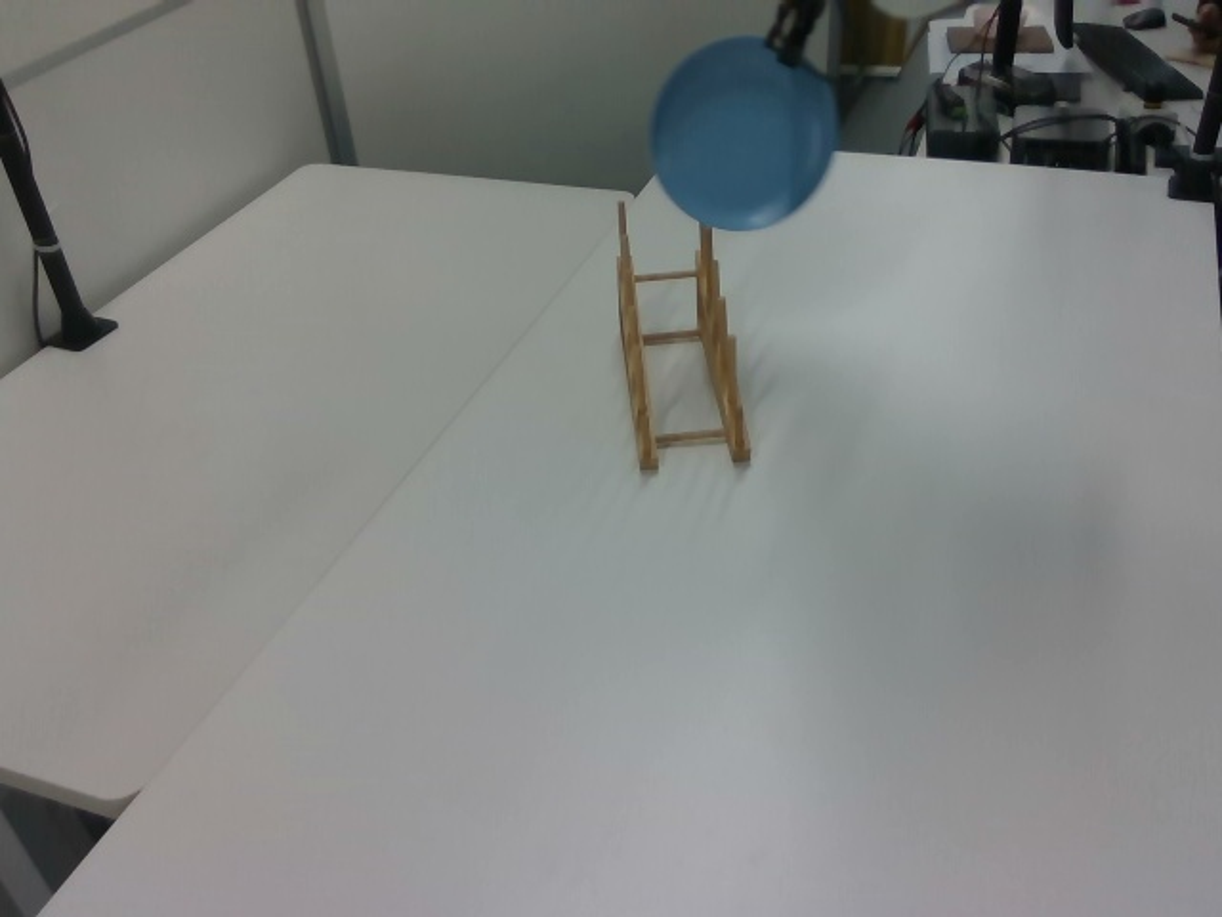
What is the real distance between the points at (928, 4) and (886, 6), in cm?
3.3
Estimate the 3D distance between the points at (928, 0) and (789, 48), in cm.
23.1
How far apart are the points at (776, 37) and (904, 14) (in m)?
0.215
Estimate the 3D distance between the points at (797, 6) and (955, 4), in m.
0.220
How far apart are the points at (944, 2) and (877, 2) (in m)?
0.052
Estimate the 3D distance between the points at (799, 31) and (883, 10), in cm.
23.3
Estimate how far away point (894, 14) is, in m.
0.933
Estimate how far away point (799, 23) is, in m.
1.116
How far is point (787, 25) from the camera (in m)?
1.118
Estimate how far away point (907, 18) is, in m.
0.934
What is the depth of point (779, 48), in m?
1.126
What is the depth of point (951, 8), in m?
0.919
